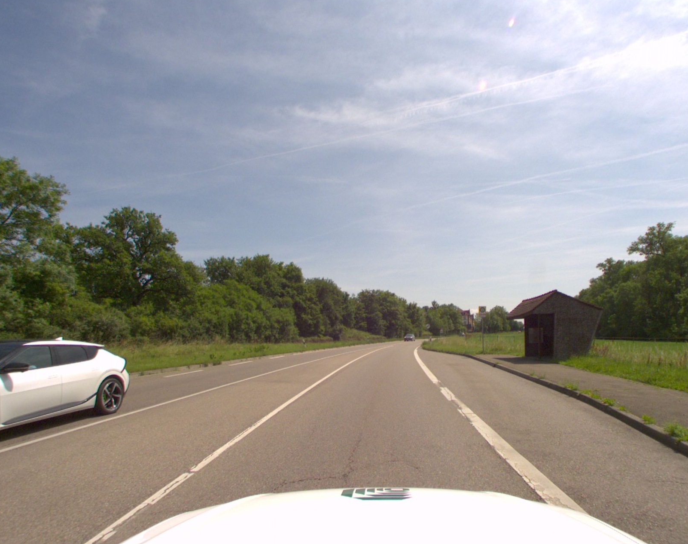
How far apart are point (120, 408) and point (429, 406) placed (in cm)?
654

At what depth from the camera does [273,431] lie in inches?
257

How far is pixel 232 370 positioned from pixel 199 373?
182 centimetres

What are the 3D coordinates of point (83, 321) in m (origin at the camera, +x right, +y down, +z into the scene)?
(-15.60, 3.03, 25.99)

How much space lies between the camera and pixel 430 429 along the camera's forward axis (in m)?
6.02

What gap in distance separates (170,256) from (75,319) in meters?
10.9

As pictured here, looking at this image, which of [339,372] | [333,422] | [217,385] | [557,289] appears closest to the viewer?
[333,422]

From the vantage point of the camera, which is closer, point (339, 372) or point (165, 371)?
point (339, 372)

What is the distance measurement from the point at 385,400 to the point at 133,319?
25.7 meters

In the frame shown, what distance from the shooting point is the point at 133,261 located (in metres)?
35.9

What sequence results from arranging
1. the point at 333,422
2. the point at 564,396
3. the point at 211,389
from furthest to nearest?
the point at 211,389
the point at 564,396
the point at 333,422

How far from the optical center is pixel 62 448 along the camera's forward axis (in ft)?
19.2

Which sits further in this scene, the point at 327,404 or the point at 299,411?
the point at 327,404

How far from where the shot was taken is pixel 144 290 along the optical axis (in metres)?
37.6

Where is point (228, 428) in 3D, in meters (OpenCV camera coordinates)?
(-1.94, 2.61, 6.87)

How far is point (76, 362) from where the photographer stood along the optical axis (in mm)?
8757

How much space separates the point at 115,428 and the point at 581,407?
8648 millimetres

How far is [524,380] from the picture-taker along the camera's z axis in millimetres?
12493

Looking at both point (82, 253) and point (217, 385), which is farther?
point (82, 253)

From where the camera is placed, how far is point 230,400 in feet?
32.6

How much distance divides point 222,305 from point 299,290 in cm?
2083

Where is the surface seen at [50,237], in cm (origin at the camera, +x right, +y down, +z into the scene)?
(-1948, -206, 2969)

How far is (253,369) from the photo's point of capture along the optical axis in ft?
64.3
